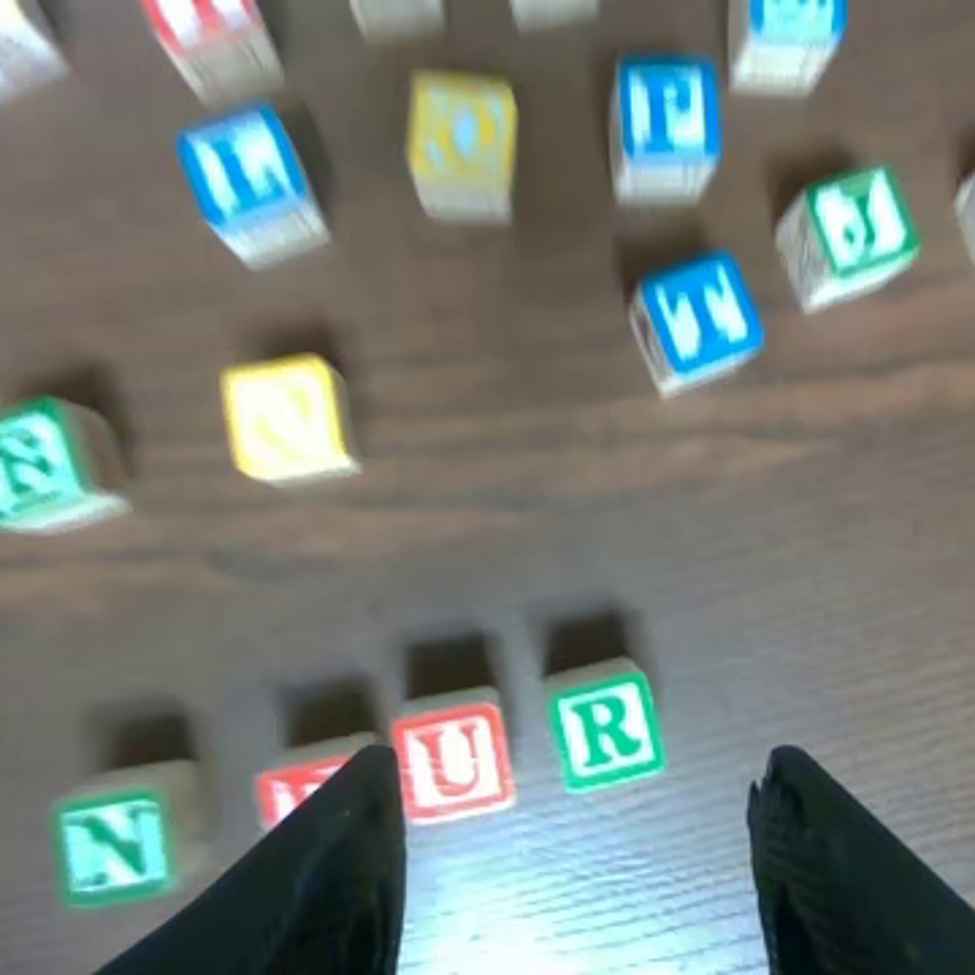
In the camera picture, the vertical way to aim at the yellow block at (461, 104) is up.
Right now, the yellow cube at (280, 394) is 19.0 cm from the gripper tips.
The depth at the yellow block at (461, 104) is 26.4 cm.
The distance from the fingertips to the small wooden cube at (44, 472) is 21.8 cm.
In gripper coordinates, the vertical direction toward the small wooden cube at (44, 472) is down.
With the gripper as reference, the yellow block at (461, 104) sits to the left.
